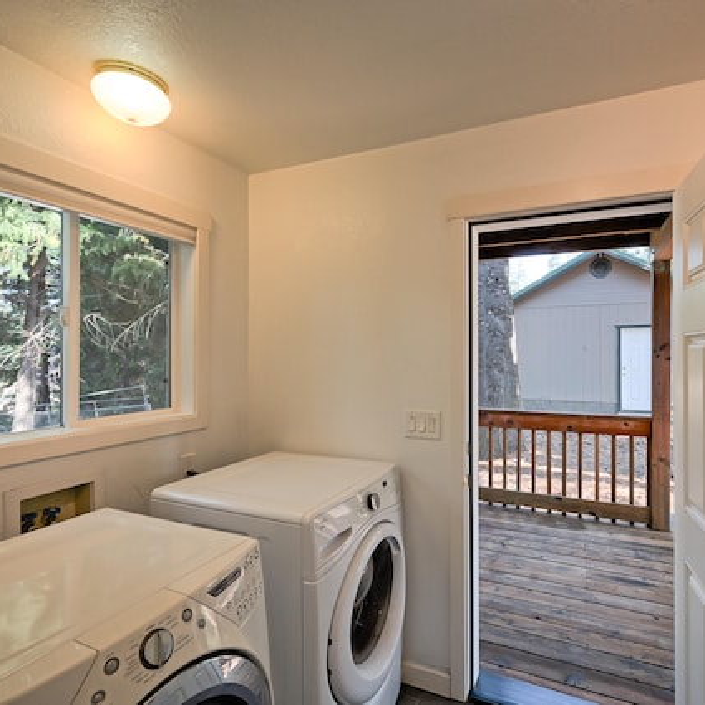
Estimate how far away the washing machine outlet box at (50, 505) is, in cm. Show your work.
Endpoints: (3, 515), (97, 488)
Actual size: about 32.3 cm
Apparent size = sqrt((97 - 3)^2 + (515 - 488)^2) = 98 px
Focal length: about 430 px
Depth = focal length * actual size / apparent size = 430 * 32.3 / 98 = 141.7 cm
